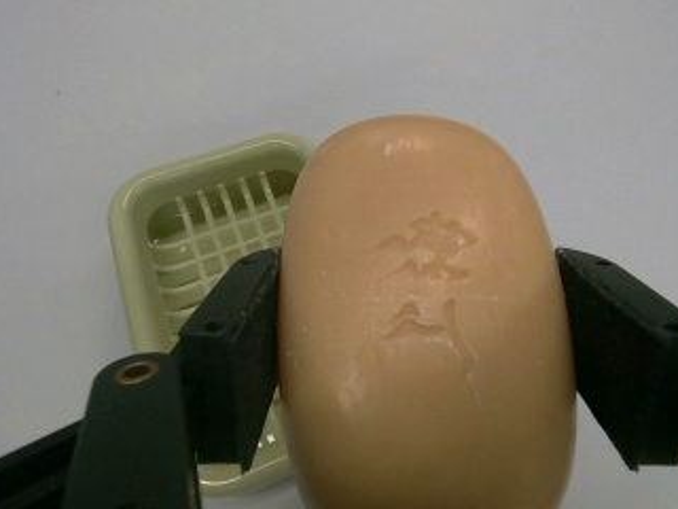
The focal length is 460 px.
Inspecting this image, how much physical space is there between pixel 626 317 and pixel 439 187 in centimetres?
3.7

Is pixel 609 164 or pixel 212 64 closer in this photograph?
pixel 609 164

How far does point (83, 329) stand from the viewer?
0.615 ft

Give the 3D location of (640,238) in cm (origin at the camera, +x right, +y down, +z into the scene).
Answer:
(14.1, -0.7, 20.4)

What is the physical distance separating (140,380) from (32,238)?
0.17 meters

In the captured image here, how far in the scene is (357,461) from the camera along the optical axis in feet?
0.23

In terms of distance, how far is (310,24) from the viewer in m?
0.26

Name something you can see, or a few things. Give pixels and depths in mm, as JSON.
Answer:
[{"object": "pale green soap dish", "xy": [208, 223], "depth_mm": 189}]

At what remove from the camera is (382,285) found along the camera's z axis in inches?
3.02

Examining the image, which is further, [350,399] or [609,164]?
[609,164]

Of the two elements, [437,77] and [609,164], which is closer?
[609,164]

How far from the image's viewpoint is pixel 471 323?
0.07m

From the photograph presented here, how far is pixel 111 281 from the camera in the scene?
0.642 feet

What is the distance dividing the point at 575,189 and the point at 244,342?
19.7 centimetres

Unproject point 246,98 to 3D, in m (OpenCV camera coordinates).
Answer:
(-0.046, -0.079, 0.236)

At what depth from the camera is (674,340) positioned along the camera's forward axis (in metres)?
0.06

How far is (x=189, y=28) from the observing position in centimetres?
25.5

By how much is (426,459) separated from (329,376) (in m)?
0.02
